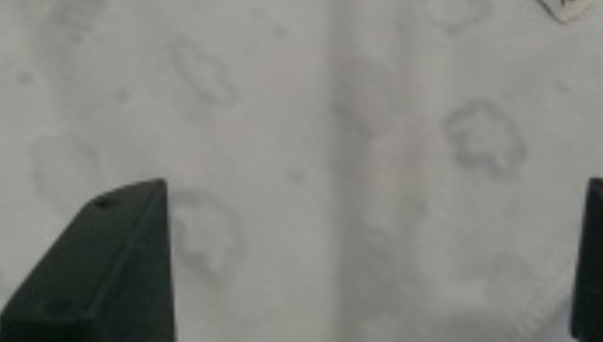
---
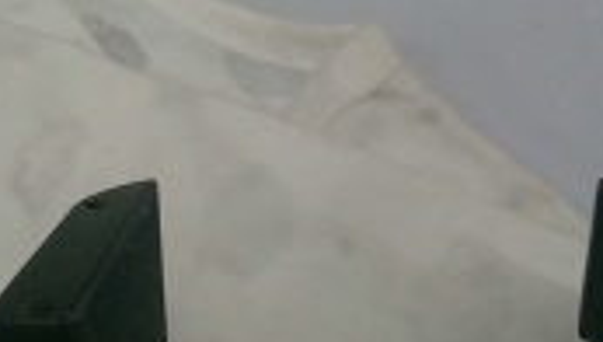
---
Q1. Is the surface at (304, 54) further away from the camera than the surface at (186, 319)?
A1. yes

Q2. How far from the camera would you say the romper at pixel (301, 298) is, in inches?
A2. 4.9

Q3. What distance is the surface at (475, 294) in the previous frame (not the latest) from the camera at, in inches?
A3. 5.2

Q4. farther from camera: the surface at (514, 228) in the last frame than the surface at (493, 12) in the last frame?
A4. no

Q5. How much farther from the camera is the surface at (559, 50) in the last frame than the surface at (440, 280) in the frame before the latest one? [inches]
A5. 1.0

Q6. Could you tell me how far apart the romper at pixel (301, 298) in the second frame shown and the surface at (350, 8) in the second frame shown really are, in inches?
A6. 3.0

